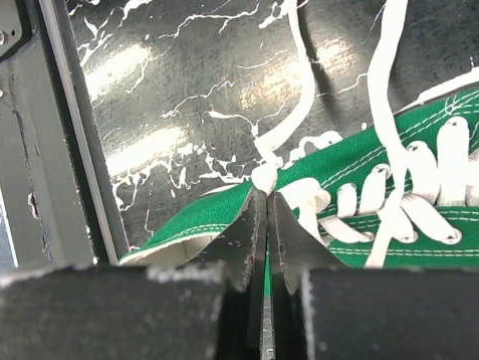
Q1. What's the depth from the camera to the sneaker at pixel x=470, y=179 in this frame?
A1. 5.9 inches

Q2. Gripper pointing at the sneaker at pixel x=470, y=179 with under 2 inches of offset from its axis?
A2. no

